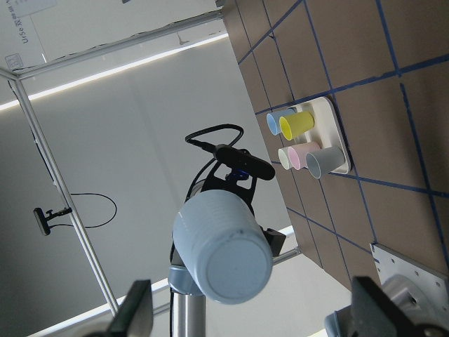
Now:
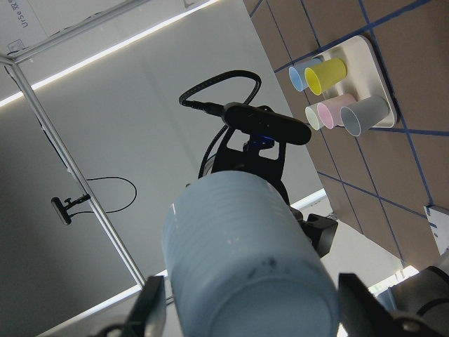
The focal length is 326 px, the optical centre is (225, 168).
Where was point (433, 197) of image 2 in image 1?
[377, 236]
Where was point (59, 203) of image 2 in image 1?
[40, 214]
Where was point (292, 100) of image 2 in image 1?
[268, 140]
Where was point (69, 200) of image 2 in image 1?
[50, 212]
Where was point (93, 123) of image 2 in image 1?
[79, 141]
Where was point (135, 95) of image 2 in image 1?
[123, 119]
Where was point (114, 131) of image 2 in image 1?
[98, 150]
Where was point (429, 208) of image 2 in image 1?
[373, 246]
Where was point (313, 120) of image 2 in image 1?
[284, 160]
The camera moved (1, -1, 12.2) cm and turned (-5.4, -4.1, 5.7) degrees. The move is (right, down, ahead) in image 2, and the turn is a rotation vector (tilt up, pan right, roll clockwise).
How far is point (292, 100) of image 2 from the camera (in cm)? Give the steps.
In image 1: (268, 140)
Lens distortion: small
Without the rotation = (268, 140) rotated by (5.4, 4.1, -5.7) degrees = (288, 103)
Disparity in x = 288 − 292 = -4 px, too small to triangulate
Estimated depth ≈ 131.8 cm
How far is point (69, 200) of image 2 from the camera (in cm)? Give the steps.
In image 1: (50, 212)
Lens distortion: small
Without the rotation = (50, 212) rotated by (5.4, 4.1, -5.7) degrees = (84, 195)
Disparity in x = 84 − 69 = 15 px
Pixels from centre = 84 − 225 = -141 px
Depth = (focal length × move right − pixels from centre × move ahead) / disparity = (326 × 1 − (-141) × 12.2) / 15 = (326 − (-1720.2)) / 15 = 2046.2 / 15 = 136.4 cm
